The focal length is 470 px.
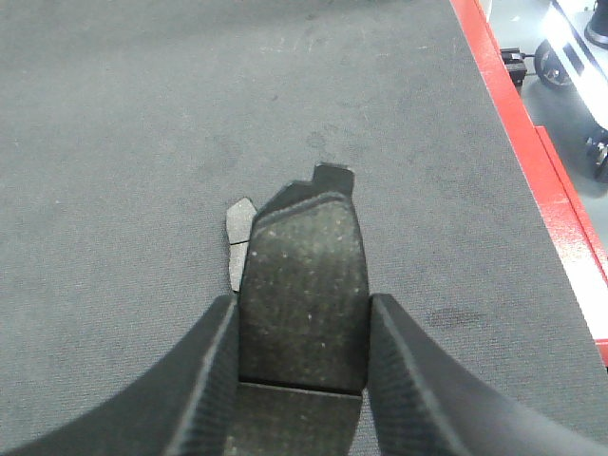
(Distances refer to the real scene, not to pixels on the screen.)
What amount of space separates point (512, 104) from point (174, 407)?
1.654 feet

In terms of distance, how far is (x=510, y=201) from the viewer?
42.6 centimetres

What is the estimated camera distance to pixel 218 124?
0.52m

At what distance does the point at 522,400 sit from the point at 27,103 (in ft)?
2.00

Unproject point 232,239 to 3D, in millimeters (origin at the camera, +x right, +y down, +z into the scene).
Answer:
(-62, 22, 421)

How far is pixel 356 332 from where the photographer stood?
12.0 centimetres

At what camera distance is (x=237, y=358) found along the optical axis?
0.12m

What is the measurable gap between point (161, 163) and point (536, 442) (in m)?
0.48

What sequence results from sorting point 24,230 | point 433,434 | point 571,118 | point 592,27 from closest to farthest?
1. point 433,434
2. point 24,230
3. point 592,27
4. point 571,118

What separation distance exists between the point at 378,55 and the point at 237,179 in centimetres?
23.4

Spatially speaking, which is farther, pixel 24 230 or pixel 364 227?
pixel 24 230

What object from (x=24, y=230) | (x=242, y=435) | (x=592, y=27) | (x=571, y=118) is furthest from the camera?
(x=571, y=118)

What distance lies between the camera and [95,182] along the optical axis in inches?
19.43

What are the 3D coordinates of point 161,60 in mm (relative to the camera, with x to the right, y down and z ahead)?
(-176, -197, 598)

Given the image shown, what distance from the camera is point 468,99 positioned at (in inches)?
19.78

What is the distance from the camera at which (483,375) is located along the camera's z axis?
13.77 inches

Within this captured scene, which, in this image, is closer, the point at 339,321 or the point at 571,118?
the point at 339,321

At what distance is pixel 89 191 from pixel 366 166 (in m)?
0.28

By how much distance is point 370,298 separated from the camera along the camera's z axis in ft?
0.40

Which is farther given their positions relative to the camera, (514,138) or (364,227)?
(514,138)

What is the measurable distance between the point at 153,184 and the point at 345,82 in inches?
9.53

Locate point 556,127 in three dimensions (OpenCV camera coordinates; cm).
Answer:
(75.7, -26.2, 140.7)

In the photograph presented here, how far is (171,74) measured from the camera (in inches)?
22.86
